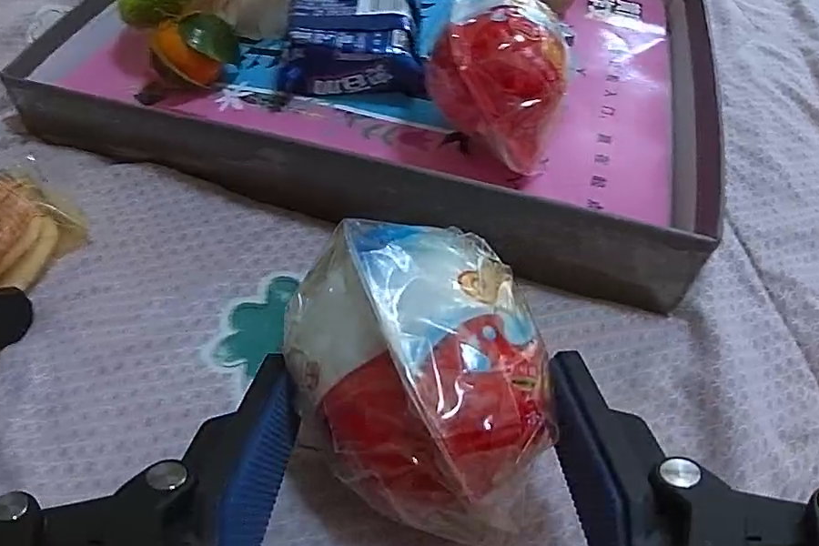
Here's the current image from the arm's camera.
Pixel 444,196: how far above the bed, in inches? Pixel 444,196 is 0.7 in above the bed.
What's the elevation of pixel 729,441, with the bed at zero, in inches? Measured up from the bed, pixel 729,441 is at 0.0 in.
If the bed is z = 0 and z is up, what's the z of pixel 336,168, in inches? Pixel 336,168 is 0.7 in above the bed.
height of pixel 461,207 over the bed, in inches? Pixel 461,207 is 0.6 in above the bed.
